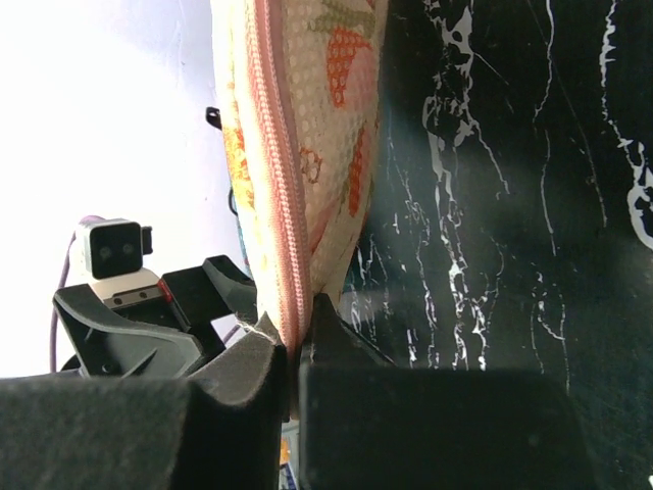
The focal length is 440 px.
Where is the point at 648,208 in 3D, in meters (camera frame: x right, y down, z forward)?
(0.110, -0.012, 0.151)

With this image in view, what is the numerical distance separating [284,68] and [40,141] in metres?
0.80

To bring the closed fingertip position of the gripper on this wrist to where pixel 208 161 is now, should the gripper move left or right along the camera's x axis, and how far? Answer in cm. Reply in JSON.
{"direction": "left", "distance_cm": 20.6}

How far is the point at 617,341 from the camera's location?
17.1 centimetres

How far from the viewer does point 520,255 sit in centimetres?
21.7

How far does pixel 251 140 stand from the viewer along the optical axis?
9.5 cm

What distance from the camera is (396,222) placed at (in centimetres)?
34.7

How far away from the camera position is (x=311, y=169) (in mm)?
108

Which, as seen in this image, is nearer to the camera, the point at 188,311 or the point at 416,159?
the point at 416,159

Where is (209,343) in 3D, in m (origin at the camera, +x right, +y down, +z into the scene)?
(-0.089, 0.075, 0.337)

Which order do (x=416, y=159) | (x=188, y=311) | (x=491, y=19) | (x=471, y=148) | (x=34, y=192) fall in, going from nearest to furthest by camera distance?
(x=491, y=19) < (x=471, y=148) < (x=416, y=159) < (x=188, y=311) < (x=34, y=192)

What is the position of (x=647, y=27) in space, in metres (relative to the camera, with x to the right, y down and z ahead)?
(0.103, -0.070, 0.141)

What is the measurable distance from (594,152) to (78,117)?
79.0 cm

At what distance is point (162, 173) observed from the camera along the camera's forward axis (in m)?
0.78

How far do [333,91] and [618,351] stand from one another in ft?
0.50

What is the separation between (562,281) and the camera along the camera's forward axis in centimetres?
19.4

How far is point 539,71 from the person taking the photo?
18.6 centimetres

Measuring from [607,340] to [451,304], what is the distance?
0.12 metres

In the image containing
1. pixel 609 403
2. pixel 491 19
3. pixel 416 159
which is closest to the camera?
pixel 609 403

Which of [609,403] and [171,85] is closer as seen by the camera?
[609,403]

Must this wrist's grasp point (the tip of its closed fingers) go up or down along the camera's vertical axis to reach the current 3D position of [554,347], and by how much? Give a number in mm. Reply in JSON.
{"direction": "down", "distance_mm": 29}

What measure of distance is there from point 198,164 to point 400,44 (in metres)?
0.58

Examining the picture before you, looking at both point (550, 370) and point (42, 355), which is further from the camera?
point (42, 355)

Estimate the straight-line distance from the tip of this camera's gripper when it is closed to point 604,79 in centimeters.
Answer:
13.4

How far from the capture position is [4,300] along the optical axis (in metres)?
0.74

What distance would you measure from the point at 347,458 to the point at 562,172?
18.8 cm

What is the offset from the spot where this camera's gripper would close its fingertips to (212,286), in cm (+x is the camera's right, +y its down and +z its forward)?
(-8.7, 1.5, 21.9)
